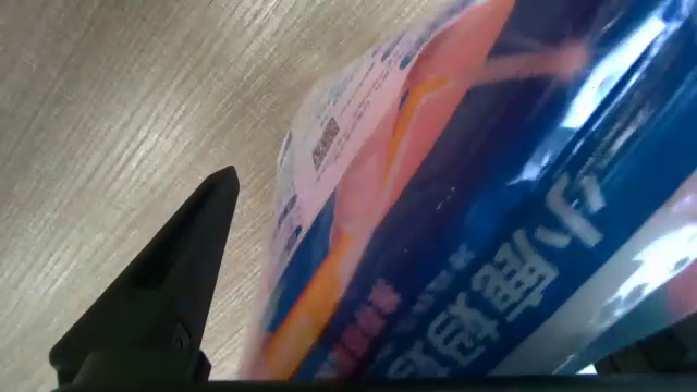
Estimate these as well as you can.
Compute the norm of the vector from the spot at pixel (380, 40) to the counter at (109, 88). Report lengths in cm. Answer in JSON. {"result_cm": 13.6}
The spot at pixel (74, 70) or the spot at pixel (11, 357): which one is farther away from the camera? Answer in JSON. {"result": "spot at pixel (11, 357)"}
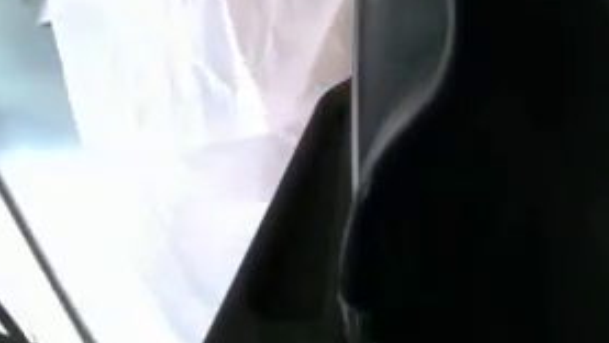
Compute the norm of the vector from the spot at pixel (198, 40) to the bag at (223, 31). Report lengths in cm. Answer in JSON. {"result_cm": 2.0}
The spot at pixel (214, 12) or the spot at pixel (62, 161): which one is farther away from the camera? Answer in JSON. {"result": "spot at pixel (62, 161)"}
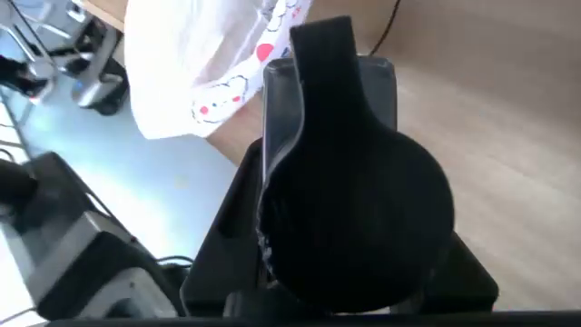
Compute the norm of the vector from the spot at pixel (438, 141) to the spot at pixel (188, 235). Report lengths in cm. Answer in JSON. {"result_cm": 144.1}
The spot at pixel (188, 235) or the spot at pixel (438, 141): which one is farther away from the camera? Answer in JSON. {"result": "spot at pixel (188, 235)"}
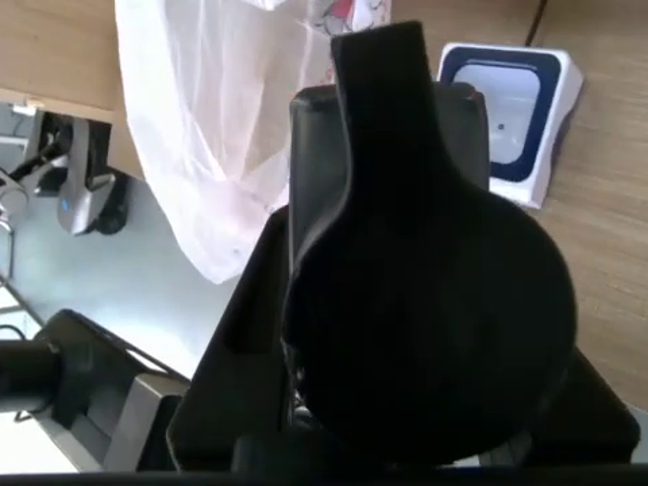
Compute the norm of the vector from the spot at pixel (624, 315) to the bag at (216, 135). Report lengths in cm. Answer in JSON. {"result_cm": 42.1}
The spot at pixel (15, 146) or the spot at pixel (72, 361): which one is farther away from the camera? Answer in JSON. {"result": "spot at pixel (15, 146)"}
